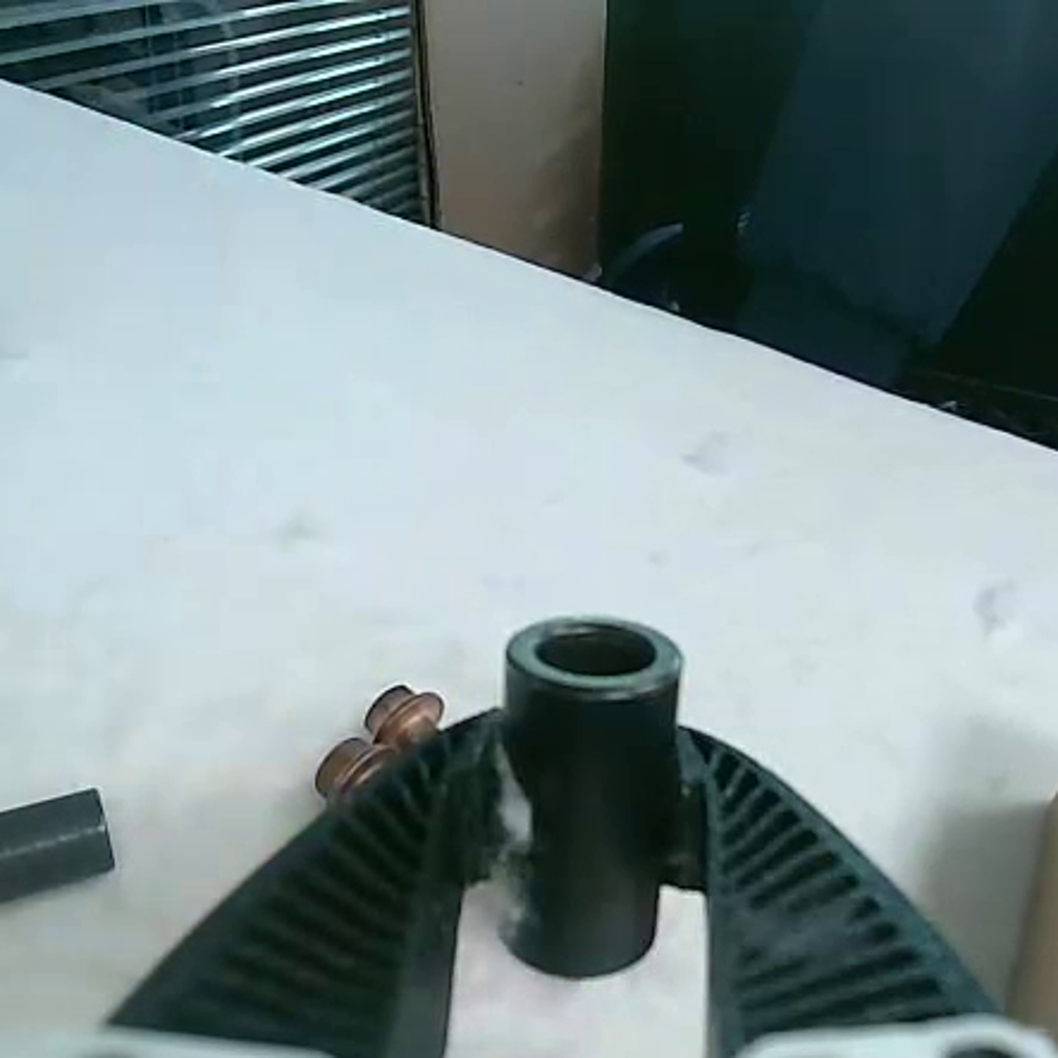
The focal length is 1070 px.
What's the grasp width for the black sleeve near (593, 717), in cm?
2.1 cm.
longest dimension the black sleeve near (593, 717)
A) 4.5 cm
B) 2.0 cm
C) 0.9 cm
A
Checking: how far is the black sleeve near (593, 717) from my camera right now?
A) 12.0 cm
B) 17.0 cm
A
